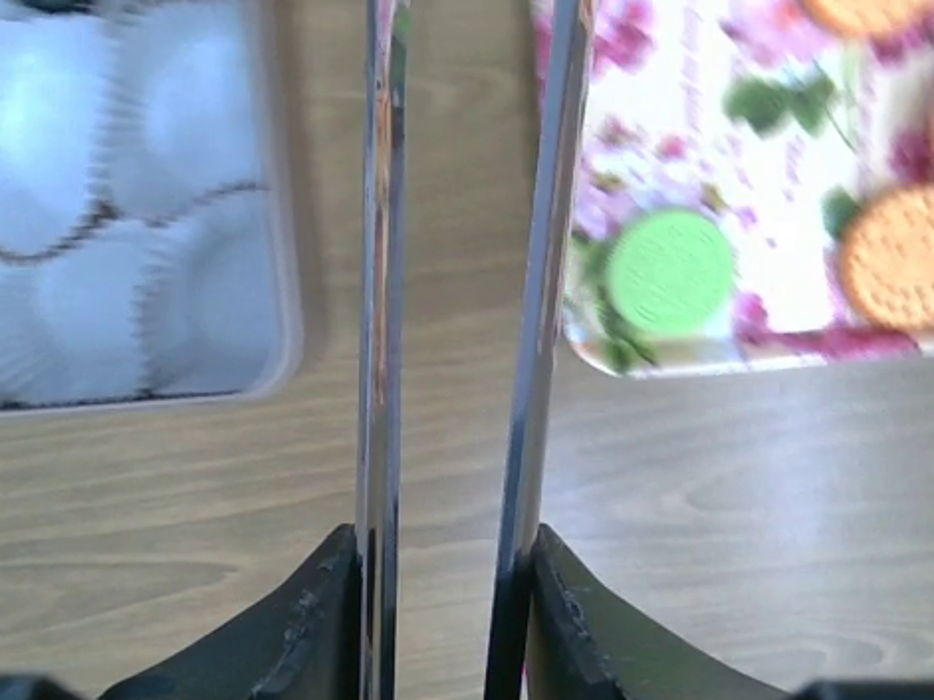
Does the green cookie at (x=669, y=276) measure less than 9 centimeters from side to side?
Yes.
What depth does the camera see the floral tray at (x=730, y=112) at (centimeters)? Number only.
26.7
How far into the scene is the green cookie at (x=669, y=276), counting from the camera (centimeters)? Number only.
27.4
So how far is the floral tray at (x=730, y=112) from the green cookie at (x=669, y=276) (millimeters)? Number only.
60
